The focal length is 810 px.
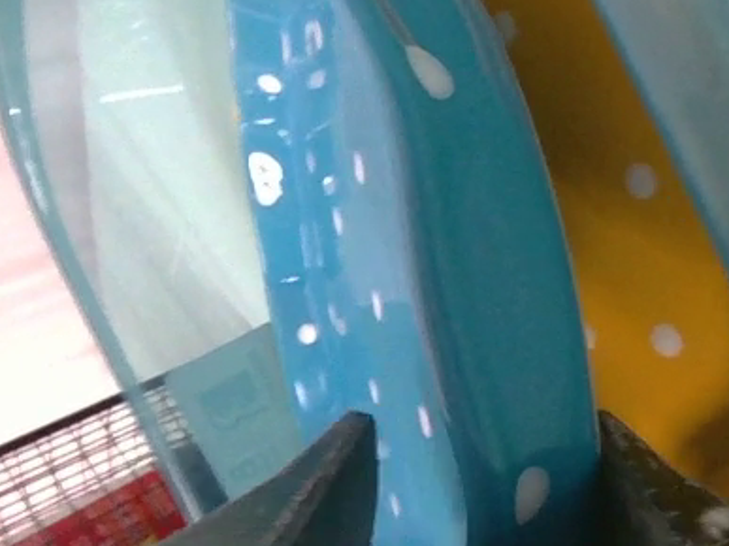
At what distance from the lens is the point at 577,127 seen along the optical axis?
17.3 cm

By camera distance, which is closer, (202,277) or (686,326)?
(686,326)

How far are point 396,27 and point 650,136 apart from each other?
6.9 cm

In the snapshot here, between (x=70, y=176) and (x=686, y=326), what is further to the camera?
(x=70, y=176)

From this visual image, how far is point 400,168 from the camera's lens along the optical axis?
11.0 centimetres

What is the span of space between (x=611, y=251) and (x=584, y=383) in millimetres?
66

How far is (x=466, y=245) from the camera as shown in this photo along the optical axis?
111 millimetres

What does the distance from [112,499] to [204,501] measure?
104 millimetres

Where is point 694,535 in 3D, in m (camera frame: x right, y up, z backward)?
(0.035, -0.028, -0.081)

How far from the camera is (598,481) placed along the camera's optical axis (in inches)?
4.75

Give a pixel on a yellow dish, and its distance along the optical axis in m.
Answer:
[637, 256], 0.171 m

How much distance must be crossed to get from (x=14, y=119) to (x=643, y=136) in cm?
19.2

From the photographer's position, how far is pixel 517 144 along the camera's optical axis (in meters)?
0.116

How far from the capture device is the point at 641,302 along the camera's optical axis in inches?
6.83

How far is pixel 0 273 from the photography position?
0.552 m

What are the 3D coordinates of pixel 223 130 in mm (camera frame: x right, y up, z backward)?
(-55, 56, -342)

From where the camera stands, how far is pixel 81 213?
28.3 cm

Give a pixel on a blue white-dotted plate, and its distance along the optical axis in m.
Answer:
(392,219), 0.114 m

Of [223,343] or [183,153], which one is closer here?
[223,343]
